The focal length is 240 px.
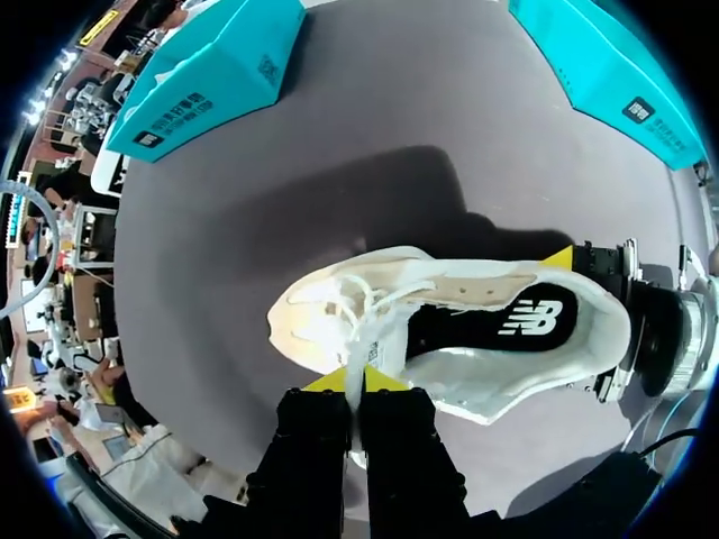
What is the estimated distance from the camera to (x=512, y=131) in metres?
0.182

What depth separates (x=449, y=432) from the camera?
206 millimetres

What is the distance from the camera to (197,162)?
290 millimetres

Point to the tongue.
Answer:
(357, 364)

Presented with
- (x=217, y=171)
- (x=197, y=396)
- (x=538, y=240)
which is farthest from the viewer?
(x=197, y=396)

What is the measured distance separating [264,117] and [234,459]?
1.857 ft

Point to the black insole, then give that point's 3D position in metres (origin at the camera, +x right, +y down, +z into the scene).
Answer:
(494, 326), at (0.109, 0.040, 0.163)

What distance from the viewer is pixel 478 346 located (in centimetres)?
16.4

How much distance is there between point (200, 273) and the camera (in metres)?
0.284

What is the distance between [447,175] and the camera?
204mm

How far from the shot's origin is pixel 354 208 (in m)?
0.227

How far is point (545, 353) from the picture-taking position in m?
0.147

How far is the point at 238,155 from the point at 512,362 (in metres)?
0.385

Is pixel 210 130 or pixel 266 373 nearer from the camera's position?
pixel 266 373

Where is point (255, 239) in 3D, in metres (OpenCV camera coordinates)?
(-0.118, -0.041, 0.257)

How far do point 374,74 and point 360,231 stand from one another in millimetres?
209

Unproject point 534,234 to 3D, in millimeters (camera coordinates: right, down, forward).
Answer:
(174, -40, 184)

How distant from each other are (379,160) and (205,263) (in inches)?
10.27

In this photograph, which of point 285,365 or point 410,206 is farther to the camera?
point 285,365
